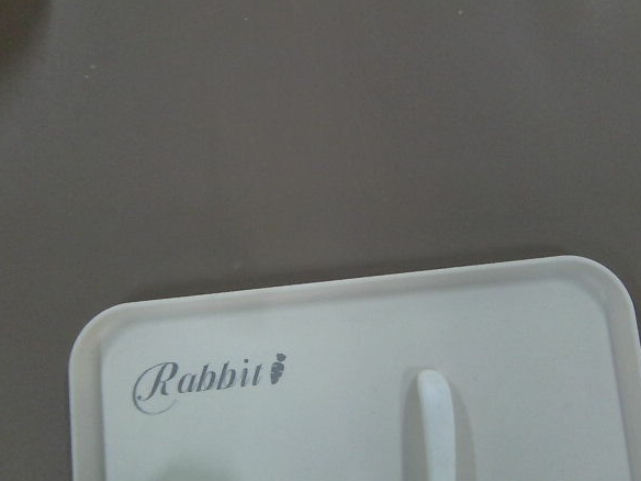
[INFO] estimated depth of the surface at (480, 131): 29.9 centimetres.
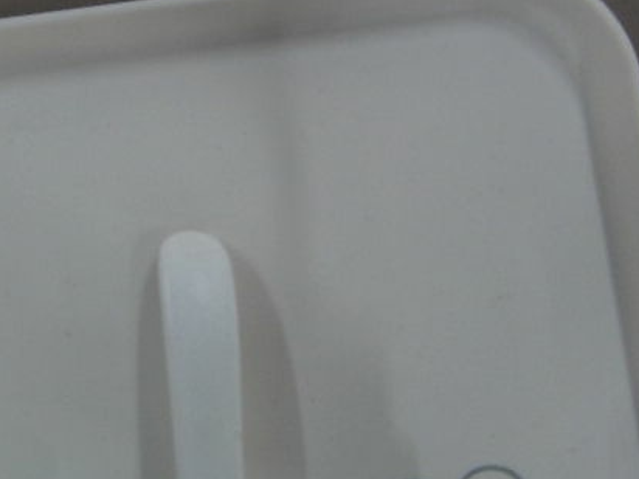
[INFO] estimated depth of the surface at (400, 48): 18.0 centimetres.
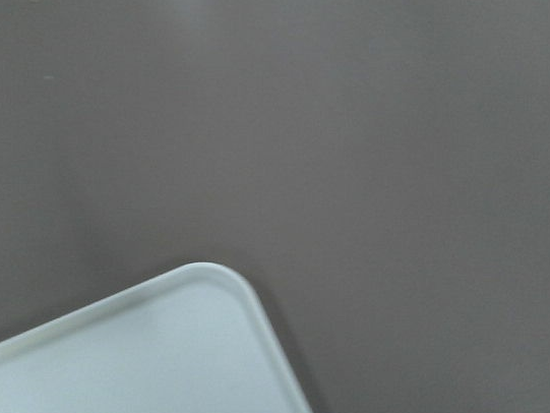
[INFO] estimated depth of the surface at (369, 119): 33.3 centimetres.
